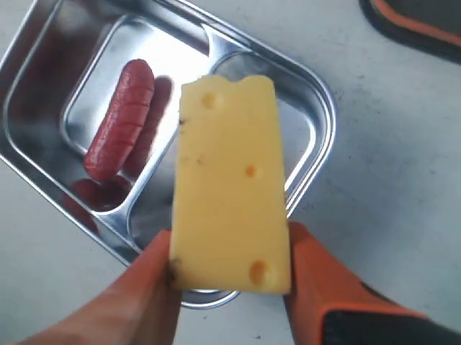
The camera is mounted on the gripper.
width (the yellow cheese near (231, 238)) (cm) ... 3.1
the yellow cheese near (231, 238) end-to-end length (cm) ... 6.1
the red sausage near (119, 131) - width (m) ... 0.026
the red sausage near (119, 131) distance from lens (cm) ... 25.7
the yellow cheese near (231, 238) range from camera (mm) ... 97
